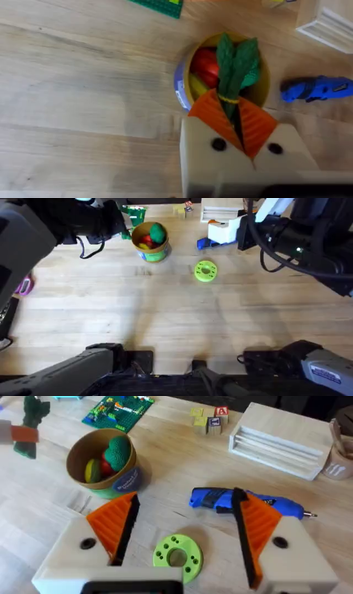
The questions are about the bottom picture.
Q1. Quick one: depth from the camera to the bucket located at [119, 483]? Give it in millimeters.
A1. Approx. 409 millimeters

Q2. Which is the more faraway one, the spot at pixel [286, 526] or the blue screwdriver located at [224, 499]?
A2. The blue screwdriver located at [224, 499]

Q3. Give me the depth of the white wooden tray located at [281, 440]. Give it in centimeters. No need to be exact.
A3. Approx. 44 centimeters

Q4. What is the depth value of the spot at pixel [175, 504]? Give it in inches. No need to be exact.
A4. Approx. 18 inches

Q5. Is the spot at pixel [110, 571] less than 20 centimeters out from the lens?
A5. Yes

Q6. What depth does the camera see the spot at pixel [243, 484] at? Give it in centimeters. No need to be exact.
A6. Approx. 46 centimeters

